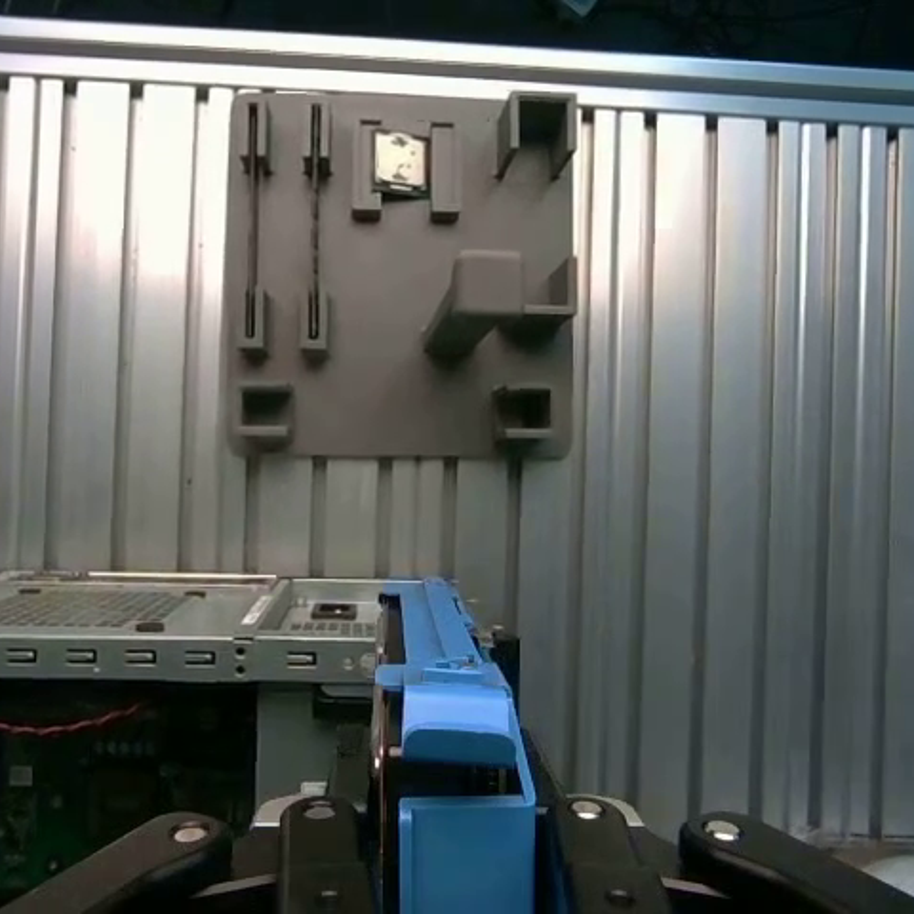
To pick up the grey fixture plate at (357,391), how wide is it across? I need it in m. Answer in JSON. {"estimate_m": 0.205}
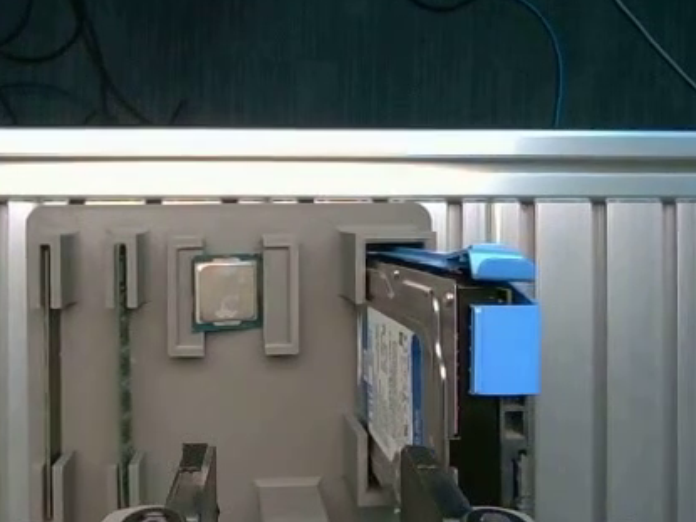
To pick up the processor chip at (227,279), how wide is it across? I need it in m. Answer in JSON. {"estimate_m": 0.033}
